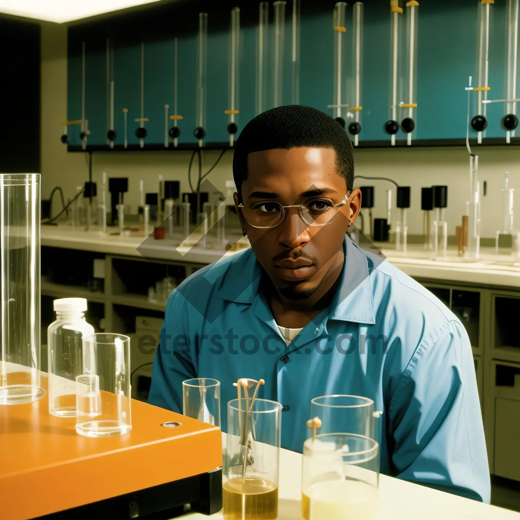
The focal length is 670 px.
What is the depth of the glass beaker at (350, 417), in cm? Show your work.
Edge pixels: (310, 407), (381, 415)
Actual size ≈ 7.7 cm
Size in pixels = √((381 - 310)² + (415 - 407)²) = 71 px
Distance = focal length · actual size / size in pixels = 670 · 7.7 / 71 = 72.7 cm
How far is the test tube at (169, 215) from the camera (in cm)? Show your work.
Edge pixels: (171, 198), (169, 236)
Actual size ≈ 21.1 cm
Size in pixels = √((171 - 169)² + (236 - 198)²) = 38 px
Distance = focal length · actual size / size in pixels = 670 · 21.1 / 38 = 372.0 cm
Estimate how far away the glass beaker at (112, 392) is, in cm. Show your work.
Edge pixels: (104, 333), (103, 437)
Actual size ≈ 13.1 cm
Size in pixels = √((104 - 103)² + (437 - 333)²) = 104 px
Distance = focal length · actual size / size in pixels = 670 · 13.1 / 104 = 84.4 cm
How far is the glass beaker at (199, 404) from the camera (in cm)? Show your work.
Edge pixels: (203, 377), (204, 421)
Actual size ≈ 6.2 cm
Size in pixels = √((204 - 203)² + (421 - 377)²) = 44 px
Distance = focal length · actual size / size in pixels = 670 · 6.2 / 44 = 94.4 cm
